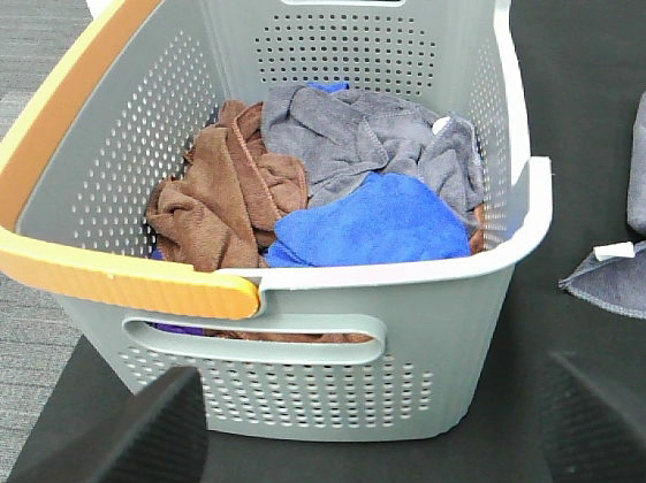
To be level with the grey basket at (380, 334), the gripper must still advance 4.8 inches.
